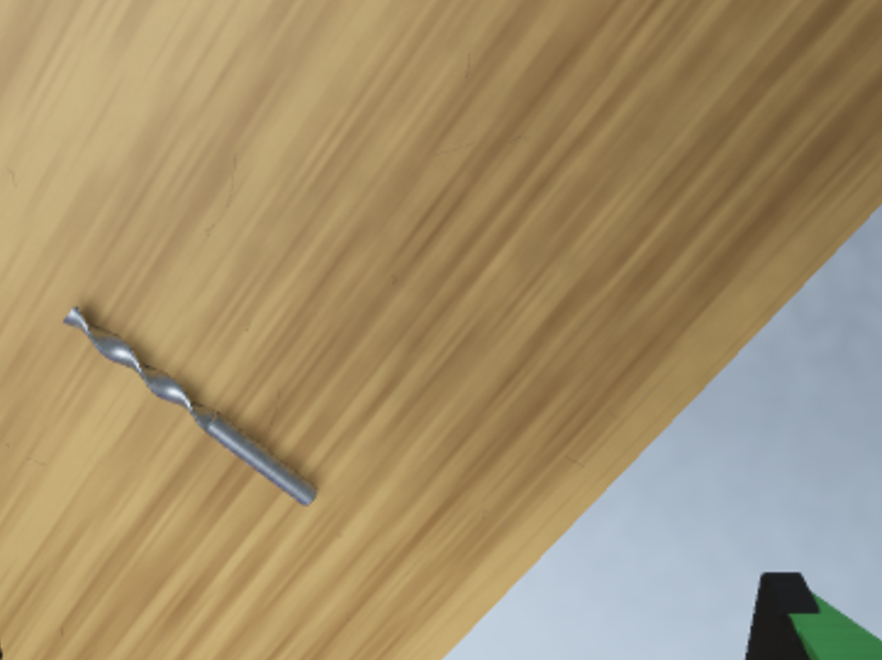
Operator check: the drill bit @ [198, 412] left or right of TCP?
left
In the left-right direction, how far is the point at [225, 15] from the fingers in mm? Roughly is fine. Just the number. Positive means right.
-32
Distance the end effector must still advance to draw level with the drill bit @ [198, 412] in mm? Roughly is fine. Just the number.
90
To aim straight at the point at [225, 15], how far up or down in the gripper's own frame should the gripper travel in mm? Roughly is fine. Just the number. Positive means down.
-66
